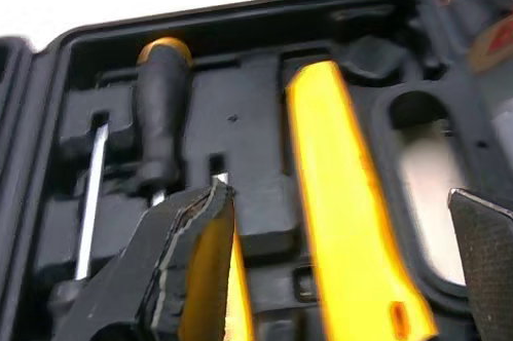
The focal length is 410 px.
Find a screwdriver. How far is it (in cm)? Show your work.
Position in the image: (165, 60)
Edges: (138, 118), (182, 124)
Apparent size = sqrt((182 - 138)**2 + (124 - 118)**2) = 44 px
True size ~ 2.0 cm
Distance from the camera = focal length * true size / apparent size = 410 * 2.0 / 44 = 18.6 cm
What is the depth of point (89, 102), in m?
0.184
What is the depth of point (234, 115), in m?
0.176
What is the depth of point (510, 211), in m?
0.077
